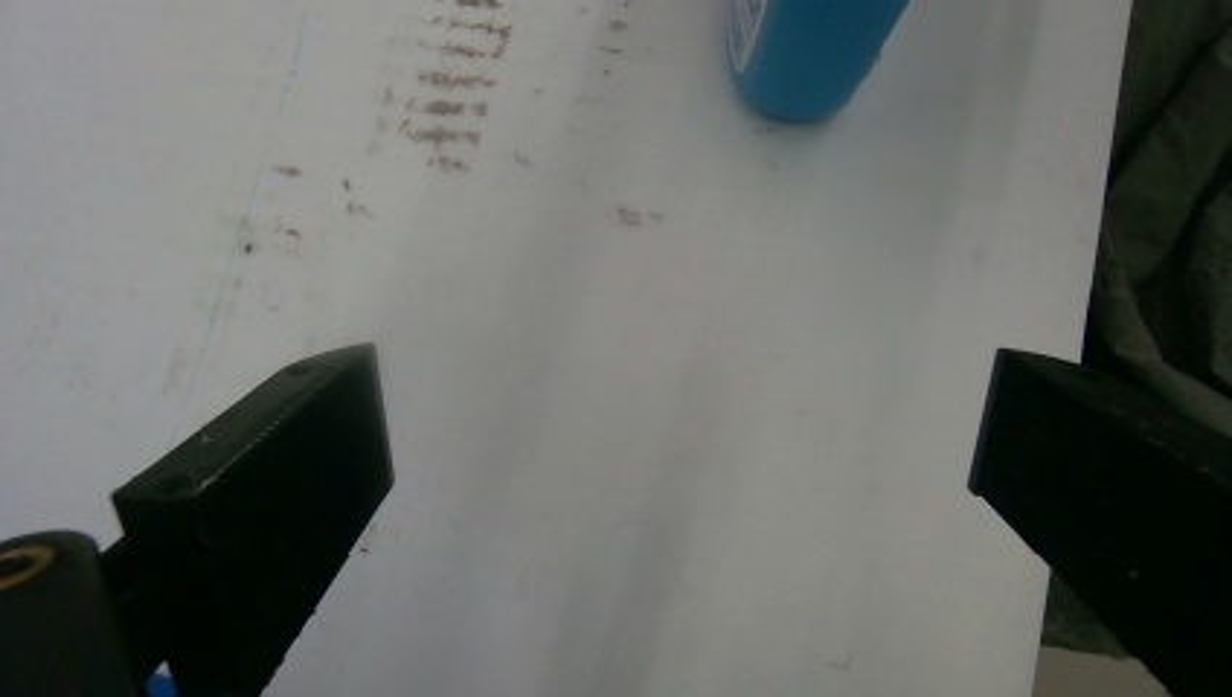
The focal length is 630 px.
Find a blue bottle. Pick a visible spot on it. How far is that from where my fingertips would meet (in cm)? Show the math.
Where the fingertips would meet: at (670, 390), depth ≈ 11.4 cm
Blue bottle: at (803, 42), depth ≈ 18.7 cm
Ahead = object depth − fingertip depth = 18.7 − 11.4 = 7.3 cm
Right of the fingertips ≈ 4.6 cm
Down from the fingertips ≈ -9.9 cm
Straight-line distance = √(ahead² + right² + down²) = √(7.3² + 4.6² + (-9.9)²) = 13.1 cm
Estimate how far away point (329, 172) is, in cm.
23.0
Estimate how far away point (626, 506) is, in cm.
21.1
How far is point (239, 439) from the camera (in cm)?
6.9
